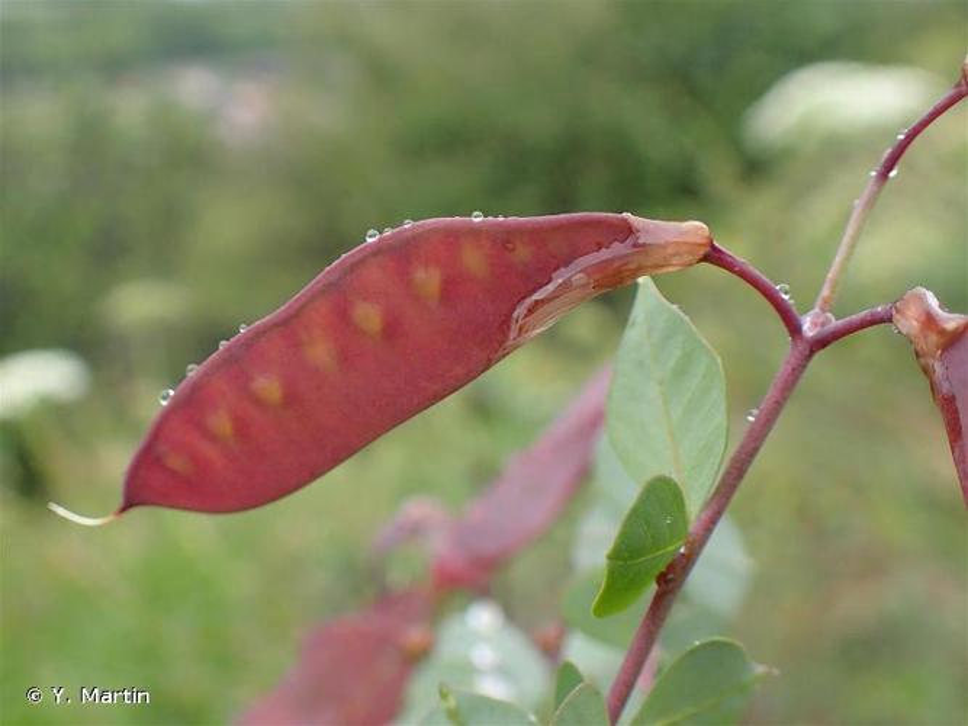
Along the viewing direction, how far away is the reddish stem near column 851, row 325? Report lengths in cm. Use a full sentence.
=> The reddish stem near column 851, row 325 has a depth from the camera of 8.9 centimeters.
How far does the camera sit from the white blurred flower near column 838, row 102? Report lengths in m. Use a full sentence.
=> The white blurred flower near column 838, row 102 is at a depth of 0.687 meters.
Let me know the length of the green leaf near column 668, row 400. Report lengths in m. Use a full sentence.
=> Measured end to end, the green leaf near column 668, row 400 is approximately 0.015 meters.
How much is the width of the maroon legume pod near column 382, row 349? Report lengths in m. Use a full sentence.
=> The real-world width of the maroon legume pod near column 382, row 349 is close to 0.009 meters.
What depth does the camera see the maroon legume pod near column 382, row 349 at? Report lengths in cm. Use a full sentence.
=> Relative to the camera, the maroon legume pod near column 382, row 349 sits at a depth of 9.2 centimeters.
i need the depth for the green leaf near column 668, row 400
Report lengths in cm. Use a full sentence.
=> The green leaf near column 668, row 400 has a depth from the camera of 10.5 centimeters.
